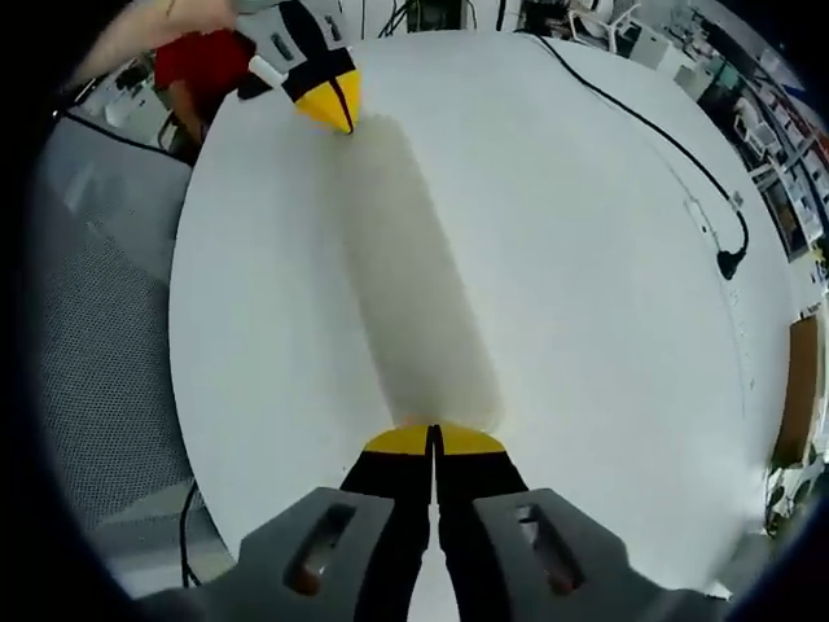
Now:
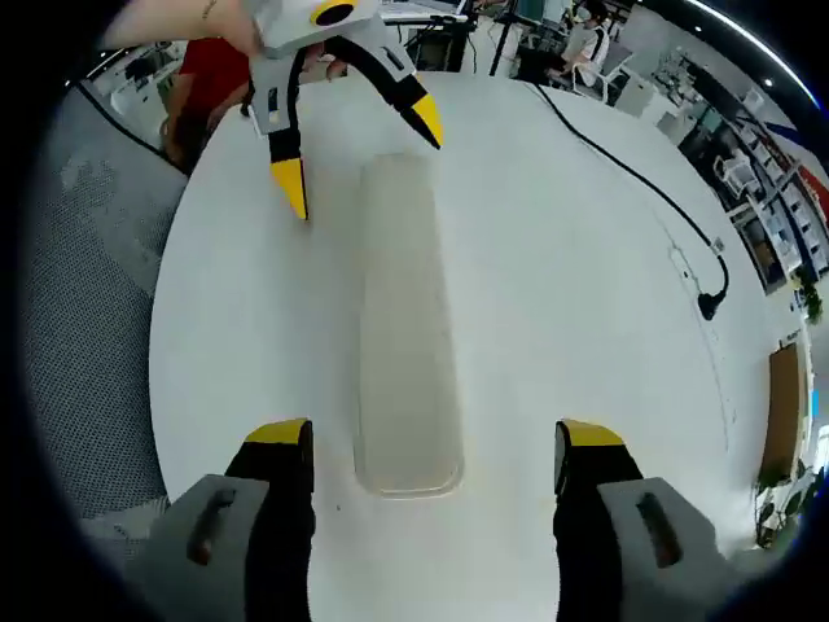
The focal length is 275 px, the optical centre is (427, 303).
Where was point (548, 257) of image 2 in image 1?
[556, 206]
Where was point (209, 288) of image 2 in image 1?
[221, 264]
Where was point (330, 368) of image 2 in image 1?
[338, 327]
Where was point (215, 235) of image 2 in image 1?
[224, 213]
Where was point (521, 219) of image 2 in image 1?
[527, 169]
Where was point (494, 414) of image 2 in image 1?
[500, 367]
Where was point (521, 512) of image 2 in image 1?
[529, 471]
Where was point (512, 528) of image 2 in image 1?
hidden
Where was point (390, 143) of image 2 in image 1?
[389, 104]
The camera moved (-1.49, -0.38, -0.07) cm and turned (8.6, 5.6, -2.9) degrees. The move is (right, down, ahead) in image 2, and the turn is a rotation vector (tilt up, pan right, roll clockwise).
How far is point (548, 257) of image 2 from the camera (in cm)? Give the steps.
Same point in image 1: (556, 206)
Lens distortion: too large to triangulate
Depth ≈ 21.5 cm
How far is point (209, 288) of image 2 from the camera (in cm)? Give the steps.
Same point in image 1: (221, 264)
Lens distortion: too large to triangulate
Depth ≈ 17.6 cm
